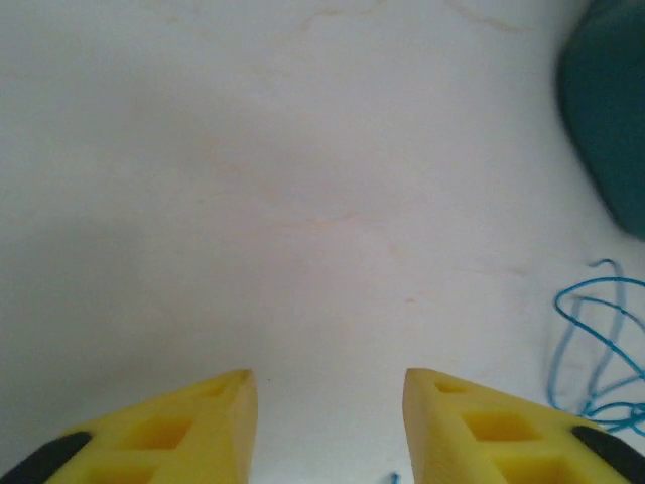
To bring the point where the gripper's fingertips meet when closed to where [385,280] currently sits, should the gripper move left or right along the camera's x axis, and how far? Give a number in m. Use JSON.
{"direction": "right", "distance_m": 0.021}

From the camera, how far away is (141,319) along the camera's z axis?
0.101 metres

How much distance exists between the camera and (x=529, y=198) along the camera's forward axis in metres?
0.193

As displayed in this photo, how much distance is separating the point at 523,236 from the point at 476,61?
84mm

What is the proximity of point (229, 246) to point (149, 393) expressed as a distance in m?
0.044

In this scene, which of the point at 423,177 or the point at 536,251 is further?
the point at 536,251

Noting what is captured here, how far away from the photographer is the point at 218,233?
4.44 inches

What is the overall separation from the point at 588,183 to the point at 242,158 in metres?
0.204

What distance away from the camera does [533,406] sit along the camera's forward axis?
7.0 centimetres

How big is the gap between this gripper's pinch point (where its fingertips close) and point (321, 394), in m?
0.038

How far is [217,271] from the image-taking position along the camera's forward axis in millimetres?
112

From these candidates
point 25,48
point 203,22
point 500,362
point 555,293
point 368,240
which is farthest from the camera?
point 555,293

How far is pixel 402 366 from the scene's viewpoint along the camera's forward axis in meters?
0.147

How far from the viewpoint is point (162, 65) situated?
106 millimetres

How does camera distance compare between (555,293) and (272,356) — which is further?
(555,293)

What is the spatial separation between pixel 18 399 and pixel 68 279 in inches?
1.10

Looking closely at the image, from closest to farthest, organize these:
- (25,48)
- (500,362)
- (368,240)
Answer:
1. (25,48)
2. (368,240)
3. (500,362)

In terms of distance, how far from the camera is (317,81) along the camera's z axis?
0.132 m

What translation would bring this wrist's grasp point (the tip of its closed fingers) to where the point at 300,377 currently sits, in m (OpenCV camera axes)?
(-0.009, 0.008, 0.031)

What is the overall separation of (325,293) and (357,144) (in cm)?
5.3

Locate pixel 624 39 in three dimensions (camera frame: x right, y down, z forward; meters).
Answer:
(0.136, -0.091, 0.177)

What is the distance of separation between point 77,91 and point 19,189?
1.07 inches

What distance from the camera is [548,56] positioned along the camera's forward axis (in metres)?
0.207

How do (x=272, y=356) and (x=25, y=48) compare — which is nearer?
(x=25, y=48)

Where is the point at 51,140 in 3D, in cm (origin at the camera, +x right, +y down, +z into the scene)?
(-6.4, -2.4, 9.3)

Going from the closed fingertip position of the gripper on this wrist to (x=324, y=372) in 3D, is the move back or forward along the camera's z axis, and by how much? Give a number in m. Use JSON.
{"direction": "forward", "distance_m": 0.035}

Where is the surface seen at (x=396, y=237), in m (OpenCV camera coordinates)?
(0.027, -0.001, 0.148)
